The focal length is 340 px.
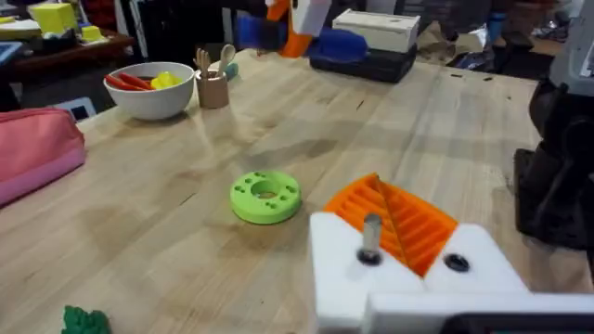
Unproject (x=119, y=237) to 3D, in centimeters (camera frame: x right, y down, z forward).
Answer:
(-19.8, 7.6, 38.3)

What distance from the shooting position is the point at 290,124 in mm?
611

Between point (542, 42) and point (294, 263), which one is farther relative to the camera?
point (542, 42)

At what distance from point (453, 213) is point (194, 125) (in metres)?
0.439

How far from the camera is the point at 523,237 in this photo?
0.392m

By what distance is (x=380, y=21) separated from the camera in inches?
31.46

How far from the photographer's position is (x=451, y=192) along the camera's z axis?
0.459 metres

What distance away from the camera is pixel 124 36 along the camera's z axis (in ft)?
4.908

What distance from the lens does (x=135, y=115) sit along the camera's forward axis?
59.0 centimetres

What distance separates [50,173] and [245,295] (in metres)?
0.332

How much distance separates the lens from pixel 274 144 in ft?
1.820

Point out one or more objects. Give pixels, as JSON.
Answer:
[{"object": "white holder", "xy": [408, 279]}, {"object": "silver screw", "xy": [370, 235]}]

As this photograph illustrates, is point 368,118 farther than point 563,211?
Yes

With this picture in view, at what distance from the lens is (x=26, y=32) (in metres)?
1.340

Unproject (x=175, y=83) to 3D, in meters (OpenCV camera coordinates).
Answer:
(-0.220, -0.160, 0.627)

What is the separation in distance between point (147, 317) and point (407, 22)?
0.800m

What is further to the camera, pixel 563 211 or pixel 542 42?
pixel 542 42

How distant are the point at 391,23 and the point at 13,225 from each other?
2.607 ft
